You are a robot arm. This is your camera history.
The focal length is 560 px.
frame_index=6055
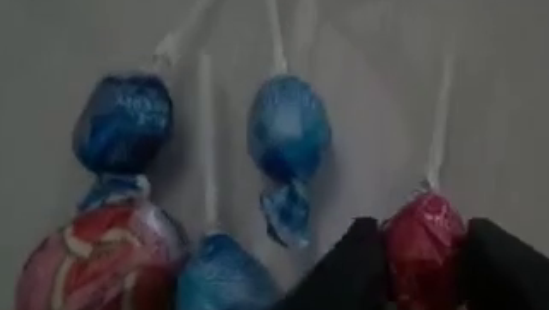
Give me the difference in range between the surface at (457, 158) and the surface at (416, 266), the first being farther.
3 cm
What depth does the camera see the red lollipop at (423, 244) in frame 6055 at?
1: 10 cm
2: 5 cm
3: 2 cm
1
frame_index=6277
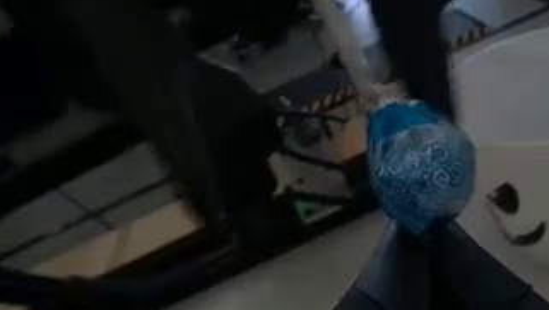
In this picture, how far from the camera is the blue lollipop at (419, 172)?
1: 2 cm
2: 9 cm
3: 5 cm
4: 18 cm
2
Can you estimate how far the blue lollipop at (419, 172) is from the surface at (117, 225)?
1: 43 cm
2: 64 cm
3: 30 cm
2
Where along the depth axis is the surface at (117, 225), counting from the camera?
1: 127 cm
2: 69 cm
2
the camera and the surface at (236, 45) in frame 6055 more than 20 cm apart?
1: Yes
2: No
2
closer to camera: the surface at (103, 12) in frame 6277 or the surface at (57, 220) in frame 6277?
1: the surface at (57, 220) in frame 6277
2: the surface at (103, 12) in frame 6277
2
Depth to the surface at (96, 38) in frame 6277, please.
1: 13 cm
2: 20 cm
1
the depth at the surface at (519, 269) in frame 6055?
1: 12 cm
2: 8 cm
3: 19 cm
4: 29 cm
2
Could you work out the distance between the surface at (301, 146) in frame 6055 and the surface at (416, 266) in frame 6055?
4 cm
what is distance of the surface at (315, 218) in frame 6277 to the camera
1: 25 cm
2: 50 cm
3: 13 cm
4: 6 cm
2
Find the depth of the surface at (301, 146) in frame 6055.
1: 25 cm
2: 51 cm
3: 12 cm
3
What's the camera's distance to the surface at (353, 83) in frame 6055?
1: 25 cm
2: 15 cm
2
